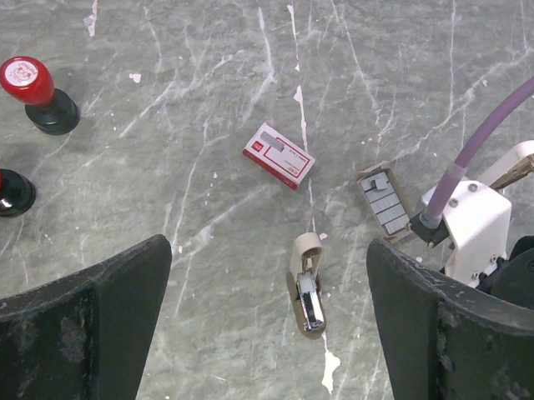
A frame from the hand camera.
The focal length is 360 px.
how far forward must the claw go to be level with the red-and-white box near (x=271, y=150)
Round it.
Answer: 20 cm
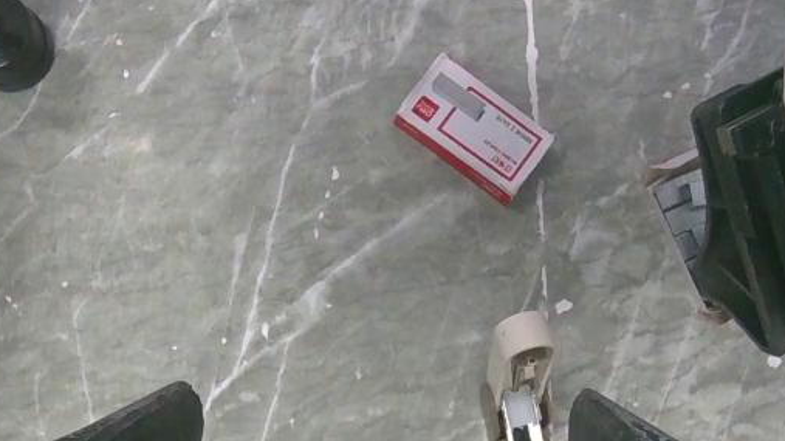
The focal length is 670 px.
how far forward must the claw go to be level with the box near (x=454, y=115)
Round it.
Answer: 19 cm
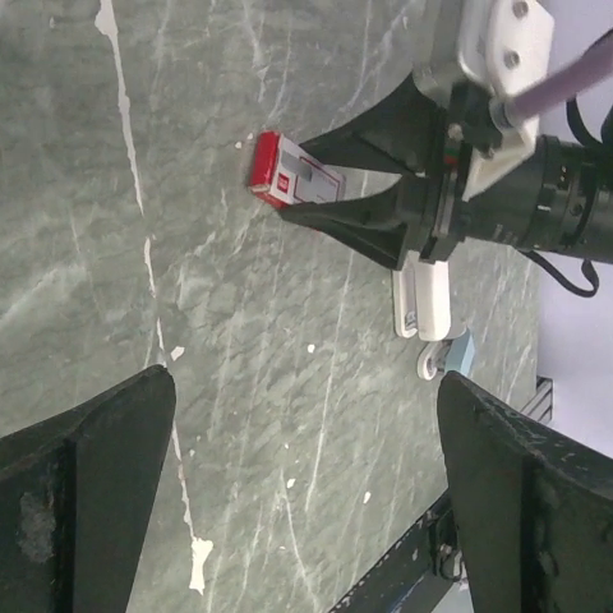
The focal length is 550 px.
how far forward must the claw go to be level with the red-and-white box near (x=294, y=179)
Round it.
Answer: 19 cm
